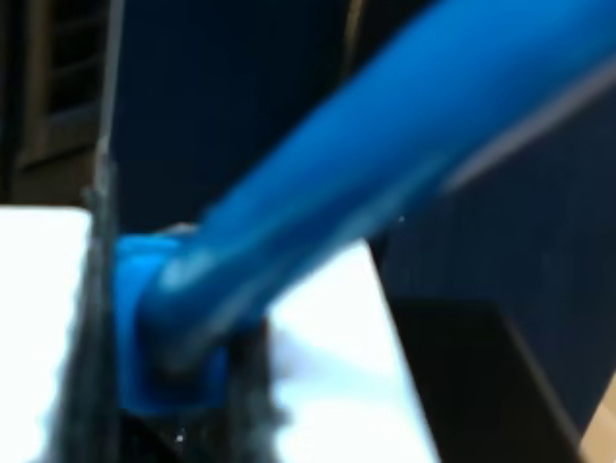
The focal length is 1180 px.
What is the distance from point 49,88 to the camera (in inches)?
10.52

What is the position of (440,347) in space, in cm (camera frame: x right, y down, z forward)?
(1.0, 0.9, 9.1)

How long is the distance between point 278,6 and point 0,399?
27.7 cm

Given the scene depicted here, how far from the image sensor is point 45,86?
0.874ft

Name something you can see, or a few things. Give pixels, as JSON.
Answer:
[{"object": "cable", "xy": [480, 57]}]

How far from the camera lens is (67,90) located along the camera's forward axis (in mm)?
272

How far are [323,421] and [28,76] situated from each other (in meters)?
0.199

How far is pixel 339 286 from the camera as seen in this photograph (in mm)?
96

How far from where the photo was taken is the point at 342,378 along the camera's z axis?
3.29 inches

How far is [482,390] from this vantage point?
8.6 cm

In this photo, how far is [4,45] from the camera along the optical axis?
0.253 meters

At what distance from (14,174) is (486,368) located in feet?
0.671

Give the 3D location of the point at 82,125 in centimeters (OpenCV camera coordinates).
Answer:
(-5.4, -2.6, 28.1)

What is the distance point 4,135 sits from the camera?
26.6 centimetres
